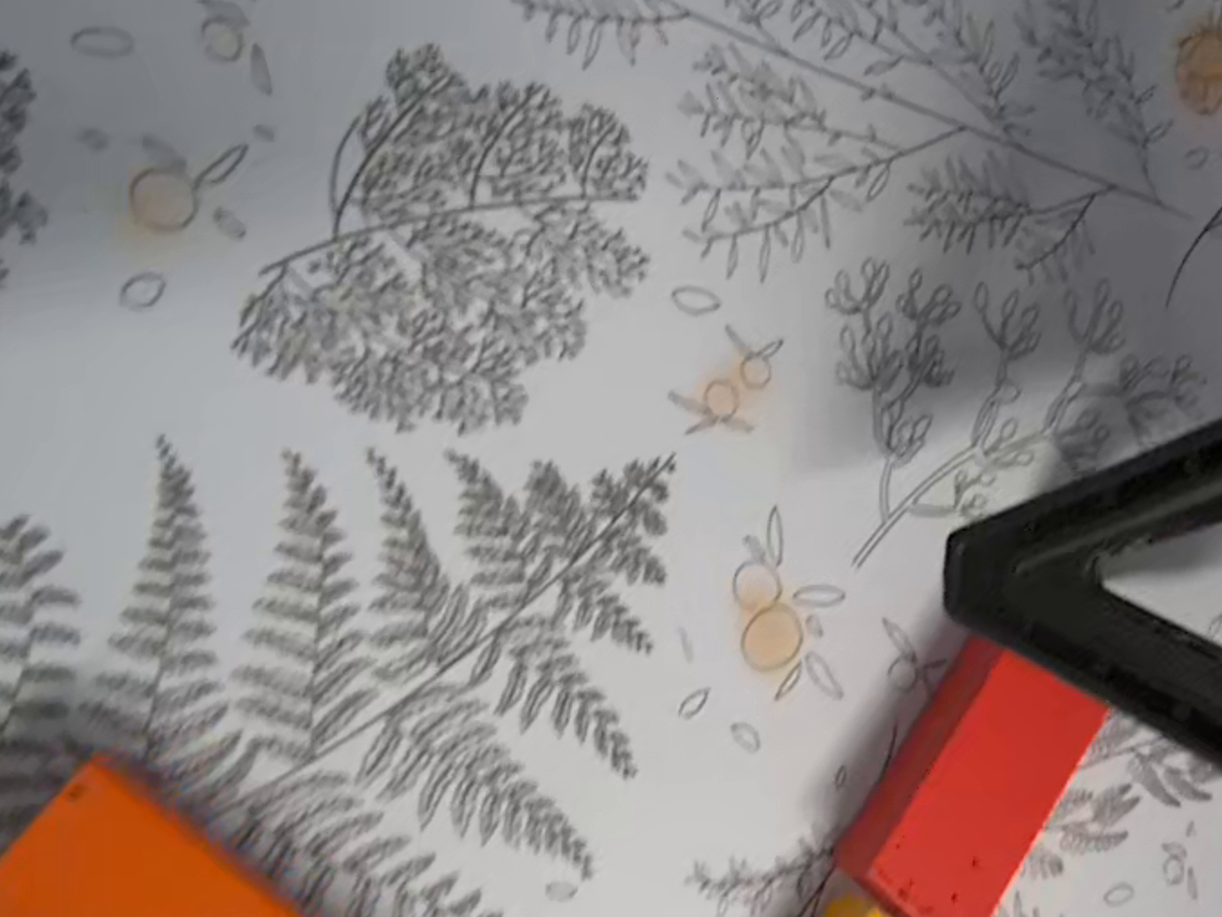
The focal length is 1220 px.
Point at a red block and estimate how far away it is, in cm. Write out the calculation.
Position in the image: (977, 778)
Opposite edges: (898, 756), (1037, 836)
Size in the image = √((1037 - 898)² + (836 - 756)²) = 160 px
Real size ≈ 3.2 cm
Depth = focal length × real size / size in the image = 1220 × 3.2 / 160 = 24.4 cm
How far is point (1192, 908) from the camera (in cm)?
28.2
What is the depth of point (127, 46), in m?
0.186
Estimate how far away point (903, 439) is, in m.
0.248
